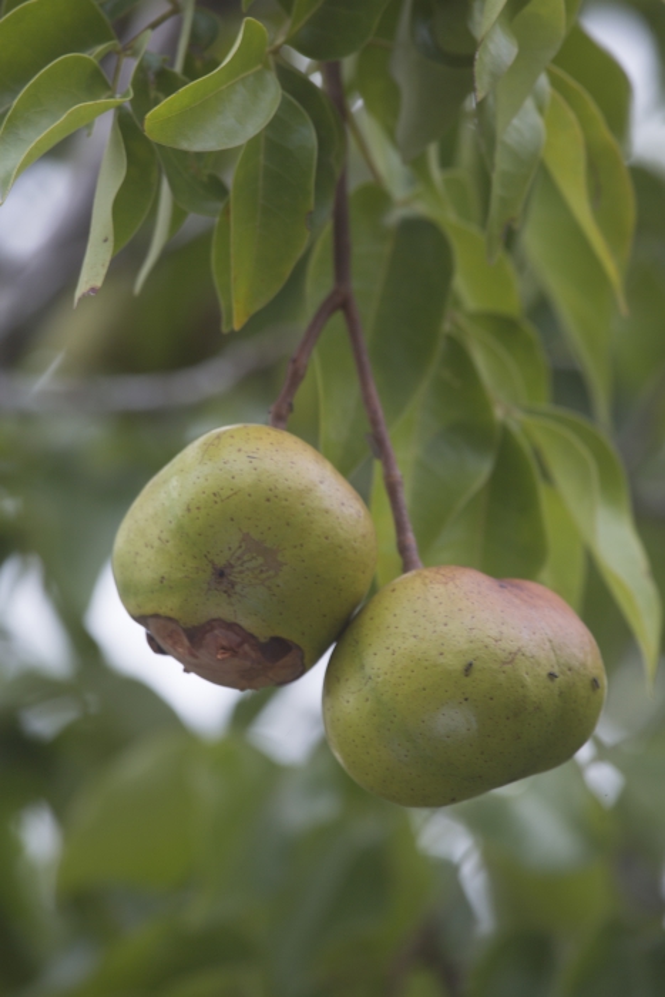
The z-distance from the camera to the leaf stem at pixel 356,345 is 45.6 centimetres.
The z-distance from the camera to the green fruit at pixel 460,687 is 40.2 centimetres.
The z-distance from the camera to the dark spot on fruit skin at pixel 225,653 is 41.3 centimetres.
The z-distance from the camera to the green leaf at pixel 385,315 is 51.0 centimetres.
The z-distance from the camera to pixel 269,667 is 41.7 centimetres.
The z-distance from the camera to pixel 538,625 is 41.7 centimetres.
